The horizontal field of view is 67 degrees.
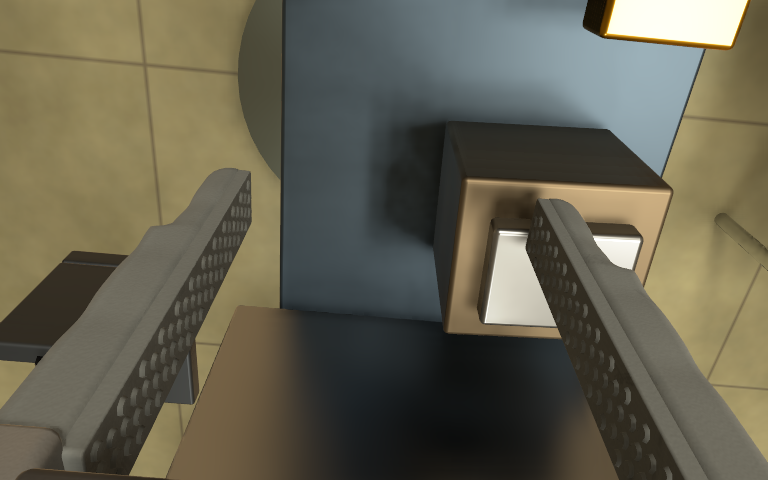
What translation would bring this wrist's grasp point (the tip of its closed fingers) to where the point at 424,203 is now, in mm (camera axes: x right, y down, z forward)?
(15, -7, 80)

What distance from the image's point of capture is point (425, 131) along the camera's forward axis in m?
0.233

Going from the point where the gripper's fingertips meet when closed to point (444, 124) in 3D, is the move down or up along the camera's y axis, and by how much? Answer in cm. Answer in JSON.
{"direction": "up", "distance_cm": 3.8}

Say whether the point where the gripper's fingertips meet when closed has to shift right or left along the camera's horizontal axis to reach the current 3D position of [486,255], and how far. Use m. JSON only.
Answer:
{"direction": "right", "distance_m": 0.030}

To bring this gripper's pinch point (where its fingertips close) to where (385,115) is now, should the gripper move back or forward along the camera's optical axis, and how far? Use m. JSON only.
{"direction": "forward", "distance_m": 0.062}

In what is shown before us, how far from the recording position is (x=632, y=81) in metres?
0.223

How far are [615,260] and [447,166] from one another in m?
0.070

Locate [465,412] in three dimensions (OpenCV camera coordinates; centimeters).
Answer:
(3.2, 6.7, 22.5)

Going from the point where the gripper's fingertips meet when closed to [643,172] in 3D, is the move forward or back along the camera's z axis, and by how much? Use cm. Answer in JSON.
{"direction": "forward", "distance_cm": 2.0}

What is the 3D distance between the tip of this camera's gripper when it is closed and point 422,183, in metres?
0.079

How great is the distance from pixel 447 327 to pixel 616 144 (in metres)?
0.092

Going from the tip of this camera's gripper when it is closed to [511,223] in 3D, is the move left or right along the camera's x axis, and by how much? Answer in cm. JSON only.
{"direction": "right", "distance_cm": 3.7}

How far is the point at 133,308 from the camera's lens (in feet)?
0.332

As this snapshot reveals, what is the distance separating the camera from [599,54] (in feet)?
0.716

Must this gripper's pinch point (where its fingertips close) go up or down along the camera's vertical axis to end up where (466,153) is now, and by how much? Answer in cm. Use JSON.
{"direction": "up", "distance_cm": 2.1}

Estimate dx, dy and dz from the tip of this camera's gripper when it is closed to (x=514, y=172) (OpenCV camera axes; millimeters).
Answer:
(39, -13, 14)

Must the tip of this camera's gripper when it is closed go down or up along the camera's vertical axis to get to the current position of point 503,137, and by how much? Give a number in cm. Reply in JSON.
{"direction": "up", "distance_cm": 2.9}

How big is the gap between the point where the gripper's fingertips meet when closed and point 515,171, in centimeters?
4.4

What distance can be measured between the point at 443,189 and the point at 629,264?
0.076m

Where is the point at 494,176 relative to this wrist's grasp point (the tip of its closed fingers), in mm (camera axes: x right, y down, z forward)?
(32, -11, 10)
